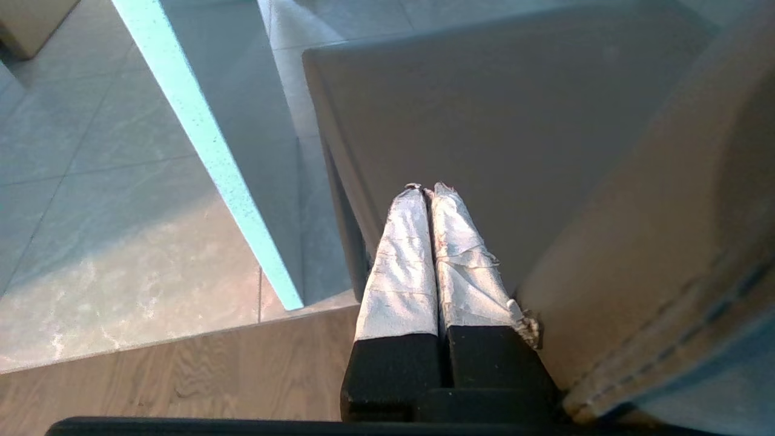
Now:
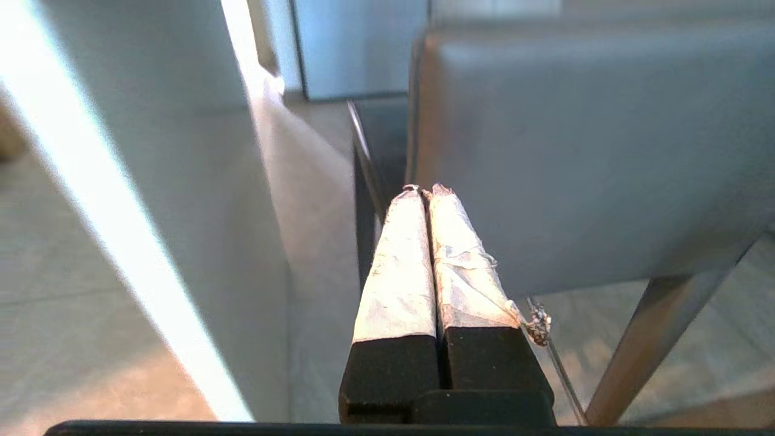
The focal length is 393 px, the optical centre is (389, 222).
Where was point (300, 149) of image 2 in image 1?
[305, 37]
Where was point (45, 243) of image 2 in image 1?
[75, 128]
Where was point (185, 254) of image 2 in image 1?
[182, 27]
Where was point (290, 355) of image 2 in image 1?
[301, 211]
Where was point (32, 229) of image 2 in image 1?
[62, 117]
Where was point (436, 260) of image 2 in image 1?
on the gripper
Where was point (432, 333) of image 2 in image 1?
on the gripper
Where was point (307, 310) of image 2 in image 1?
[315, 176]
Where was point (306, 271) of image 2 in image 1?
[314, 144]
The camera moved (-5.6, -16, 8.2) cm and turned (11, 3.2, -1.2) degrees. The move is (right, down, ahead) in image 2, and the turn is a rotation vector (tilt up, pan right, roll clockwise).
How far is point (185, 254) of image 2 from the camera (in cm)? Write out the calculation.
Match in image 1: (182, 27)
Lens distortion: small
Without the rotation = (182, 27) rotated by (-11, -3.2, 1.2) degrees = (173, 105)
Shift in y = 105 − 254 = -149 px
Pixels from centre = 105 − 222 = -117 px
Depth = (focal length × move down − pixels from centre × move ahead) / shift = (393 × (-16) − (-117) × 8.2) / (-149) = (-6288 − (-959.4)) / (-149) = -5328.6 / (-149) = 35.8 cm
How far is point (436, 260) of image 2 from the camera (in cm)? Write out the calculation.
Match in image 1: it moves with the camera, so can't triangulate
Depth by eye ≈ 9.7 cm
